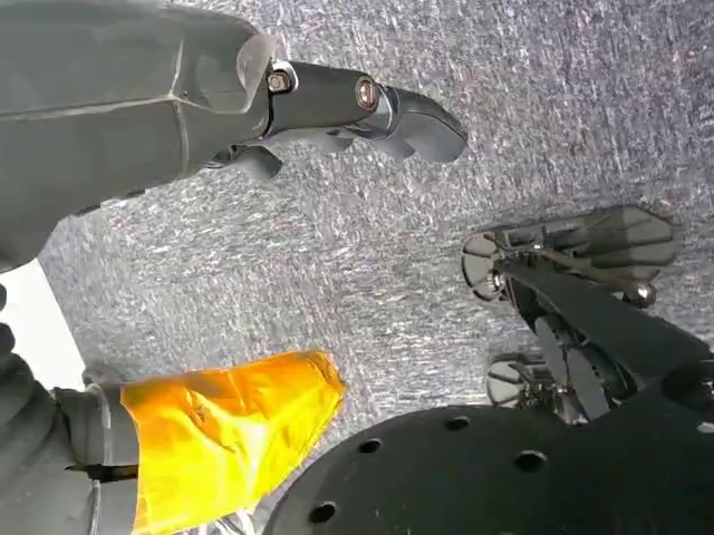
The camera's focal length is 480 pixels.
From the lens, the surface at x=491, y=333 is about sixty-seven centimetres away.
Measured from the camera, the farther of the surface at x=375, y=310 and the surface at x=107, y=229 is the surface at x=107, y=229.
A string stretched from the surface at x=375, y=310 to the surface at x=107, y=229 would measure sixty centimetres.
